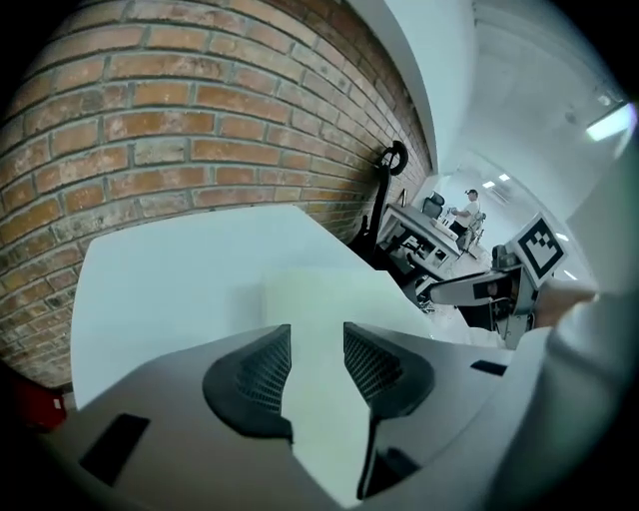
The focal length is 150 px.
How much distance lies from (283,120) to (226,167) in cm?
19.4

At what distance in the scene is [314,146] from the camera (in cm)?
43.6

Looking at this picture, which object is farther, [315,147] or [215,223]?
[315,147]

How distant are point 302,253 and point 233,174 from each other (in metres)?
0.271

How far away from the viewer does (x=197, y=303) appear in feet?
0.615

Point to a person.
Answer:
(467, 212)

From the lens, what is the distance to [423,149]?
1.136m

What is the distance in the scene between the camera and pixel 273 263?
0.977 ft

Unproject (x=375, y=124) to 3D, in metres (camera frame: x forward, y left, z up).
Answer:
(0.538, -0.265, 0.591)

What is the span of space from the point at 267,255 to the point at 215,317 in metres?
0.160

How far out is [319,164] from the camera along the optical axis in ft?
1.665

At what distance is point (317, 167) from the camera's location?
0.508 meters

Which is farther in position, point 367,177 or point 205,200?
point 367,177

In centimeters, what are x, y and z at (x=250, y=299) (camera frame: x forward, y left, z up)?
(22.6, 10.9, -7.5)

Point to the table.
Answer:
[170, 289]

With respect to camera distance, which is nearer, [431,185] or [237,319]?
[237,319]

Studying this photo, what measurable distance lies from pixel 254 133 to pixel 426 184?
270.7cm

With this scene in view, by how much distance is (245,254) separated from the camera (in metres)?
0.291

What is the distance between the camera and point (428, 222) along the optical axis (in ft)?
5.037
